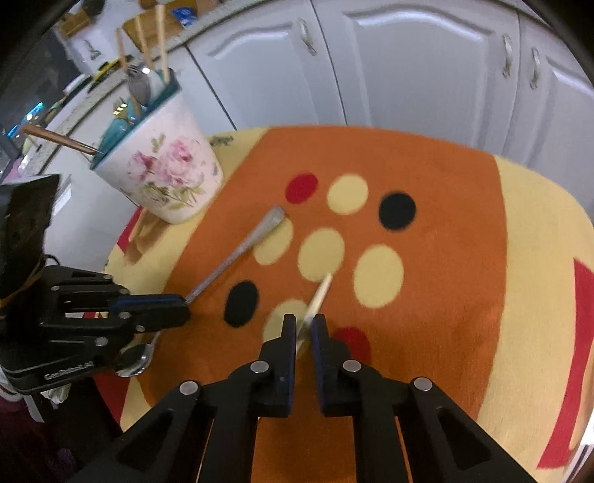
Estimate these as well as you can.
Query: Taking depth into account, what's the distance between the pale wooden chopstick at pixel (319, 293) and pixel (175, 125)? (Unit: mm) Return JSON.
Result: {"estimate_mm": 175}
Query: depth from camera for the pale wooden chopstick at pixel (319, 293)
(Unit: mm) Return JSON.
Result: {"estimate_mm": 137}
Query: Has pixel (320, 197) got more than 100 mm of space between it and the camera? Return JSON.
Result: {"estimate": true}
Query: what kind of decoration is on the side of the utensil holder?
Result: it has pink flowers with green leaves printed on it.
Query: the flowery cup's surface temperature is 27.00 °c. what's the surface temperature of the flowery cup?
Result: the flowery cup's surface is at 27.00 °c.
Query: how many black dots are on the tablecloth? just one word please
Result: two
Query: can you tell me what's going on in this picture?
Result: a black gripper is reaching over an orange and yellow tablecloth with dots on it, with a spoon and a flowery cup of utensils nearby and white cabinets behind.
